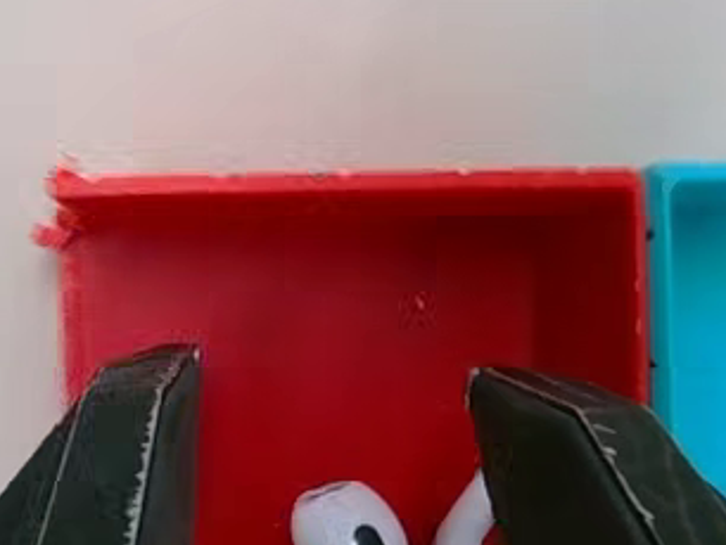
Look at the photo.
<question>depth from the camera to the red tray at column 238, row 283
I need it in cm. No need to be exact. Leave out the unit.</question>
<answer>15</answer>
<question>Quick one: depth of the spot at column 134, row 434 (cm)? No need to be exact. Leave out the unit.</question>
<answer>7</answer>
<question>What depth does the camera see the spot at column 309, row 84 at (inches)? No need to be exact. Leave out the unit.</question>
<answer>6</answer>
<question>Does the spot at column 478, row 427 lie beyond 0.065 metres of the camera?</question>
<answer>Yep.</answer>
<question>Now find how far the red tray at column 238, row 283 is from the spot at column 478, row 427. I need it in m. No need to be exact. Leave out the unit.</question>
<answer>0.05</answer>
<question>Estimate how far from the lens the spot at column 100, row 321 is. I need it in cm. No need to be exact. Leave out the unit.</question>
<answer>14</answer>
